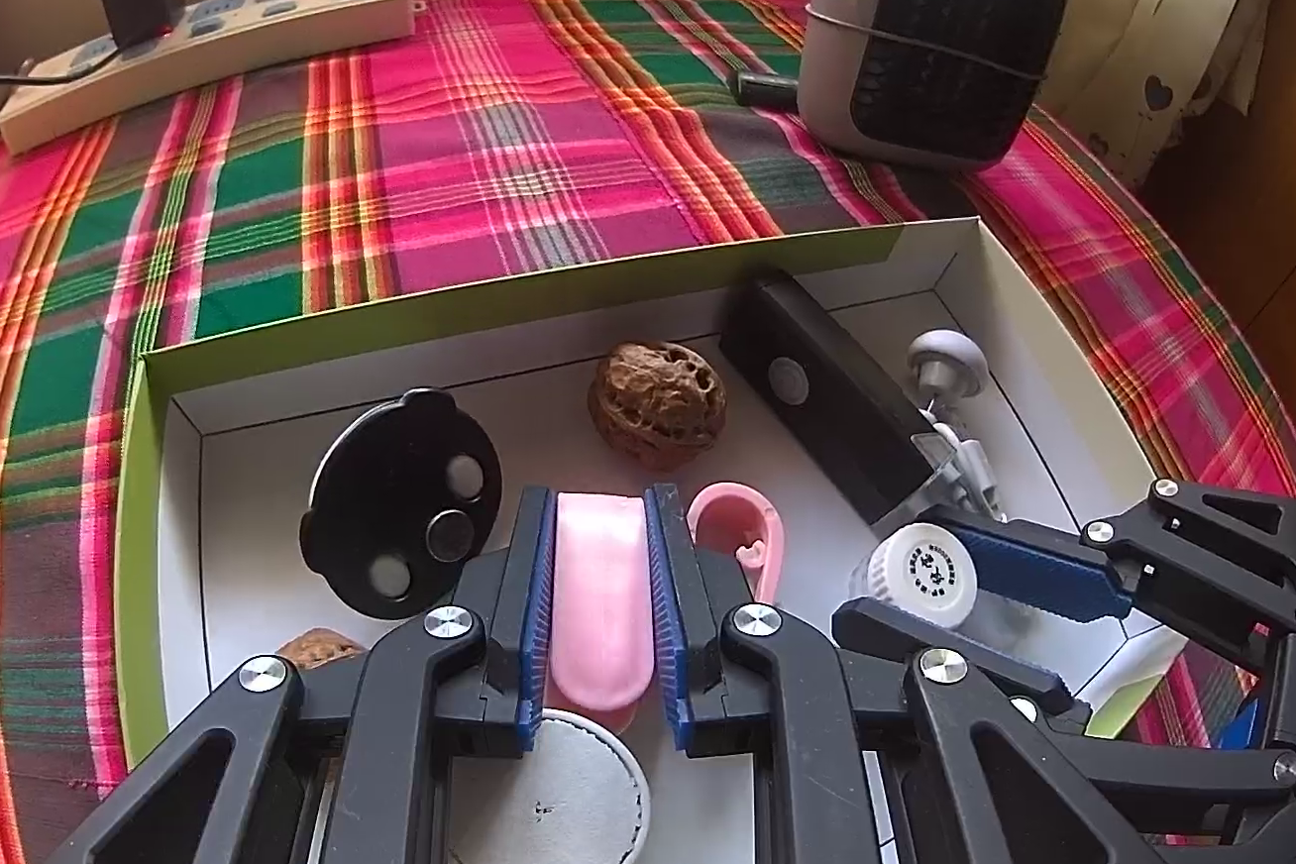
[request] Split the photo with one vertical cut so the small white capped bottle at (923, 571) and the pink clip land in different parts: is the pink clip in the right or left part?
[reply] left
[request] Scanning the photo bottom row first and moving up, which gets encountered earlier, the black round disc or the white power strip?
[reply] the black round disc
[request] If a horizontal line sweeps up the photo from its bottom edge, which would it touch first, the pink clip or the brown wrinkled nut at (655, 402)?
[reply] the pink clip
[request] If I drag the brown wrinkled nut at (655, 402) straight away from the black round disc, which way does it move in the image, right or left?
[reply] right
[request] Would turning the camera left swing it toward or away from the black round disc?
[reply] toward
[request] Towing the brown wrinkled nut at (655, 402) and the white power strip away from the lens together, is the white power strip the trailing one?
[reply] no
